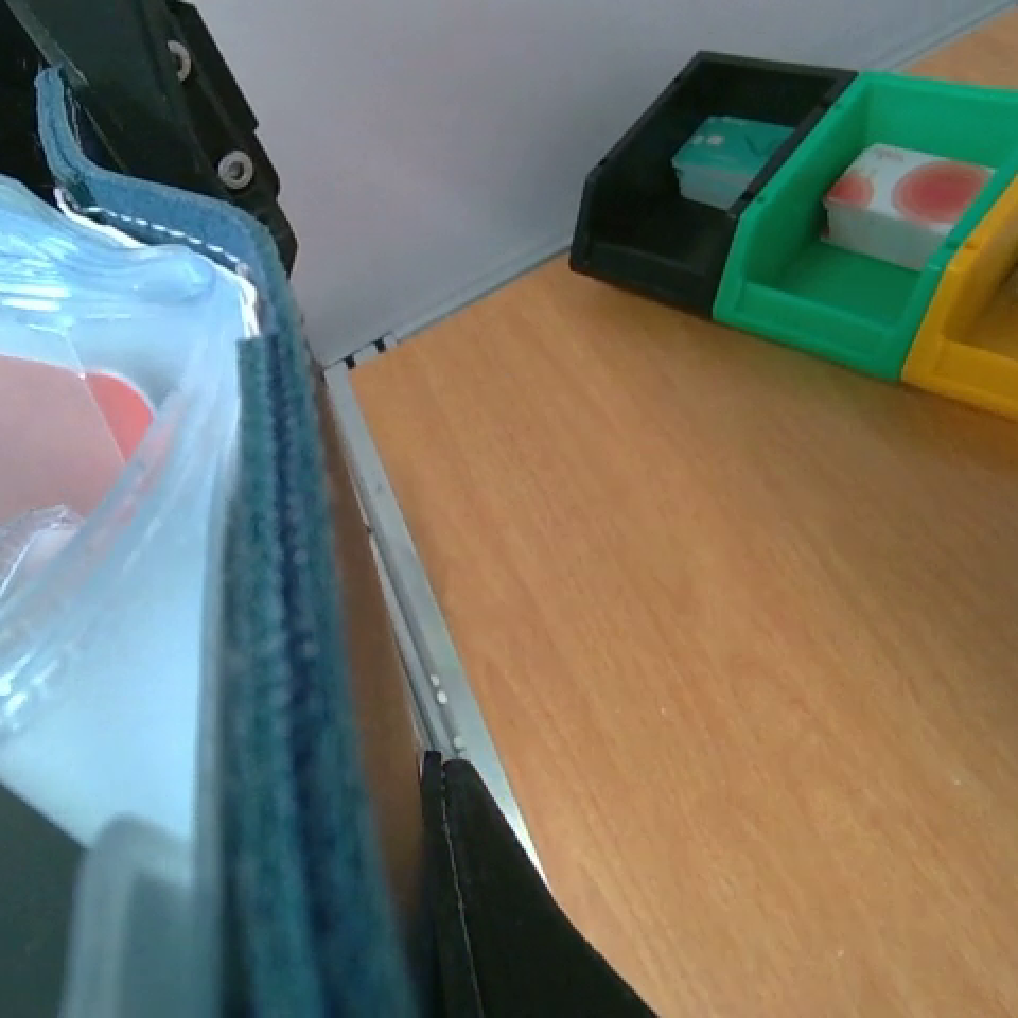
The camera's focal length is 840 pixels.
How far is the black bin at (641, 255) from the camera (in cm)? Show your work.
Physical size ≈ 19.4 cm
Edges: (623, 288), (761, 59)
Apparent size = sqrt((761 - 623)^2 + (288 - 59)^2) = 267 px
Distance from the camera = focal length * physical size / apparent size = 840 * 19.4 / 267 = 61.0 cm
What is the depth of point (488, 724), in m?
0.494
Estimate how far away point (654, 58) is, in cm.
64.5
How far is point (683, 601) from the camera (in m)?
0.488
